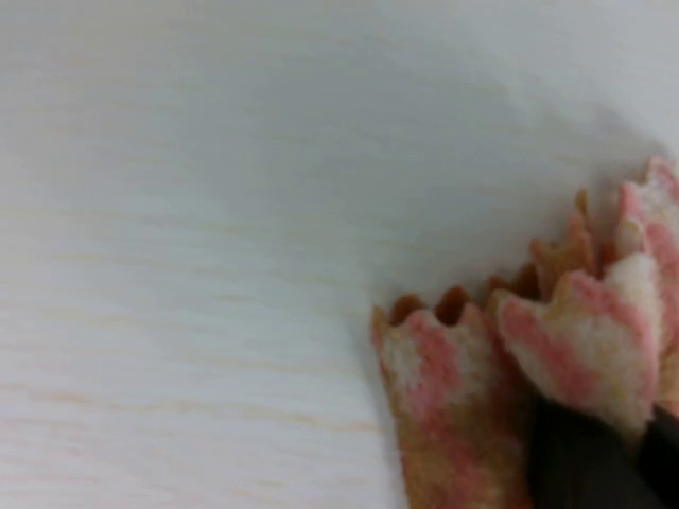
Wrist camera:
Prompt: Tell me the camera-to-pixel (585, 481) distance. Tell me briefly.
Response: I'd say 8.4 cm.

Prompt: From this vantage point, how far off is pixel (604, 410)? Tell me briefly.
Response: 10.3 cm.

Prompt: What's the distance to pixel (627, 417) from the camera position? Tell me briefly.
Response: 10.1 cm.

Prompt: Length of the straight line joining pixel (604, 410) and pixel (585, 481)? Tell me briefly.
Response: Around 2.2 cm.

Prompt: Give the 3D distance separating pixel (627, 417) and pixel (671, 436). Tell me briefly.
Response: About 0.7 cm, straight-line.

